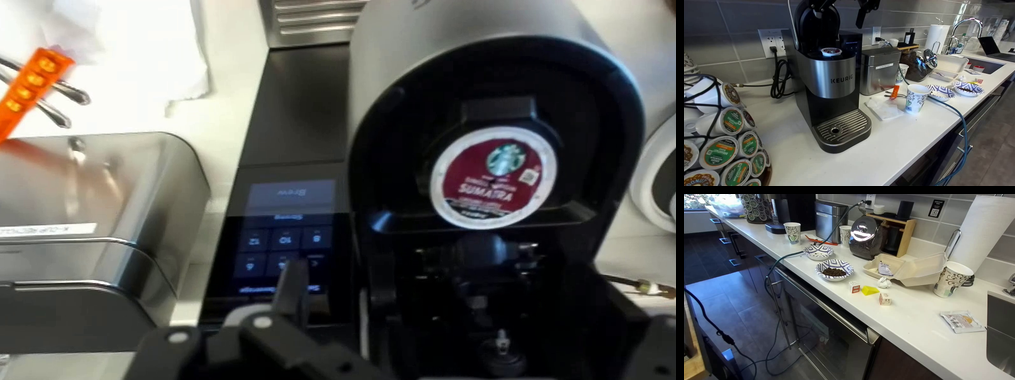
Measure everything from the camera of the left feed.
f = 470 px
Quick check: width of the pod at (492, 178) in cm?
5.1 cm.
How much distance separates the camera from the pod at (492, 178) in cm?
18.9 cm.
